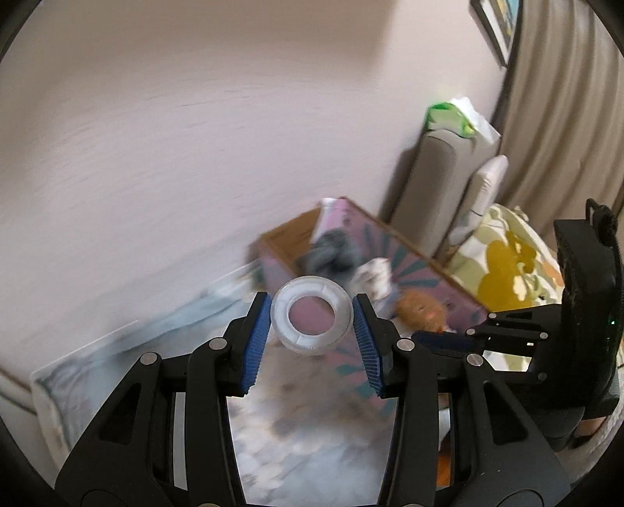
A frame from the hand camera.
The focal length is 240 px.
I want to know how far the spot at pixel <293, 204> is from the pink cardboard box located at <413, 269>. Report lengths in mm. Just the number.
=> 217
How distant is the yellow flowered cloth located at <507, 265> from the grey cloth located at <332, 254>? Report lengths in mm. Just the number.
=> 635
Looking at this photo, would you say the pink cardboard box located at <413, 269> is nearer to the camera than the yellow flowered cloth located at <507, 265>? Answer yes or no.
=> Yes
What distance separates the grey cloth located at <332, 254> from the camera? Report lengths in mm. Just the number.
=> 276
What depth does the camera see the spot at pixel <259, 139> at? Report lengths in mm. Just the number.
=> 272
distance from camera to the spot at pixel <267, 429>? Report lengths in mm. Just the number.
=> 236
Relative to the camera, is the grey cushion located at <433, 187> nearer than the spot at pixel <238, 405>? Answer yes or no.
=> No
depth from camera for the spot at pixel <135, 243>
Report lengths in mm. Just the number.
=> 237
